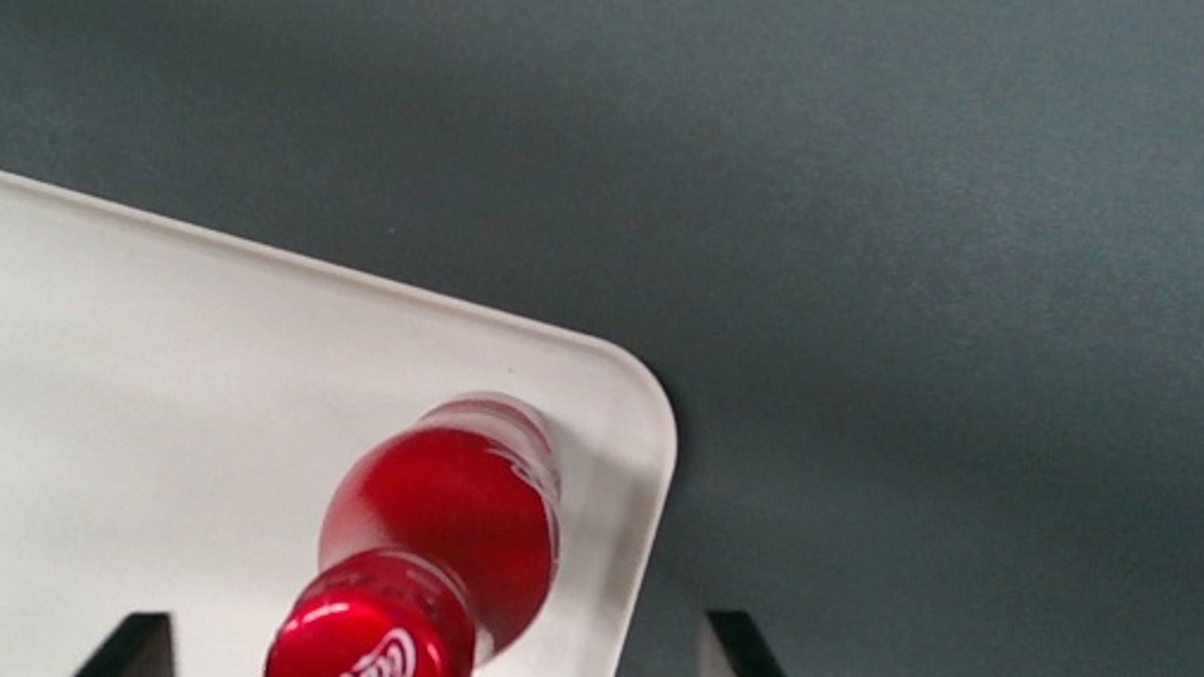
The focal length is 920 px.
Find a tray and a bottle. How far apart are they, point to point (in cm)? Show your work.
Tray: at (24, 412), depth ≈ 31.6 cm
Bottle: at (440, 528), depth ≈ 18.1 cm
Difference in the image plane ≈ 15.1 cm
Depth difference = 31.6 - 18.1 = 13.5 cm
Straight-line distance = sqrt(difference in the image plane^2 + depth difference^2) = sqrt(15.1^2 + 13.5^2) = 20.3 cm
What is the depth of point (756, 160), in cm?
30.5
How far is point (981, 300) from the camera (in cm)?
30.0
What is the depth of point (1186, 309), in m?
0.297
